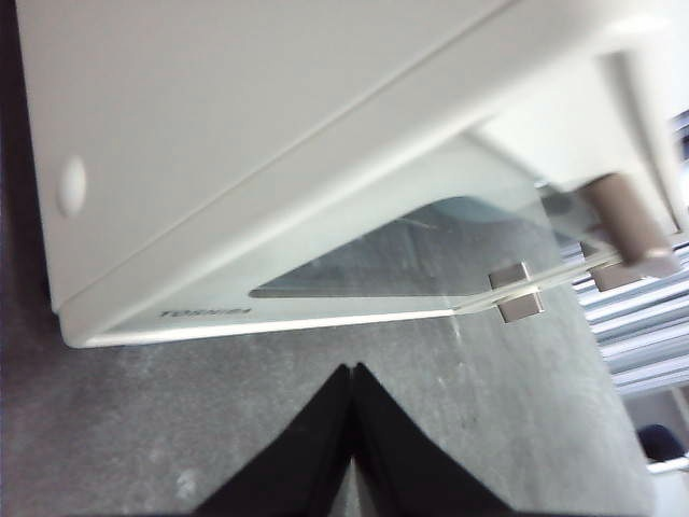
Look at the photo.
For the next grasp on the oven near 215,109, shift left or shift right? Left, as far as I can tell.
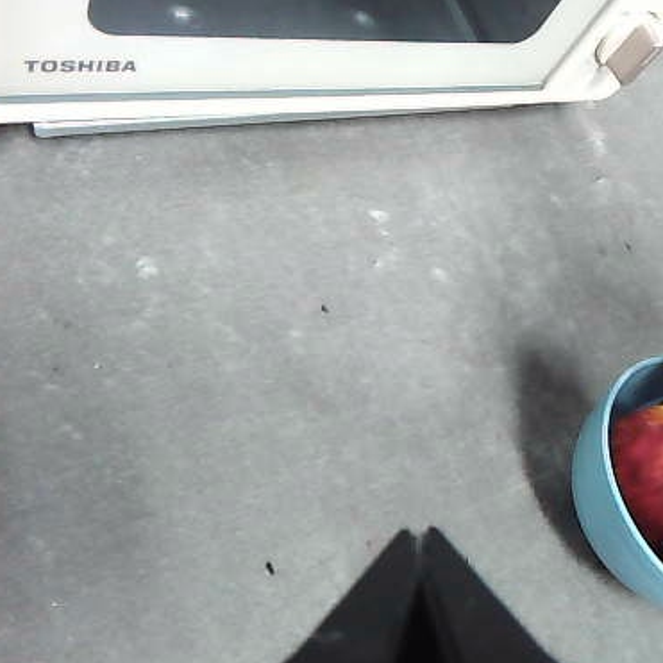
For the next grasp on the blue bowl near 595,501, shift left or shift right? Right, as far as I can tell.
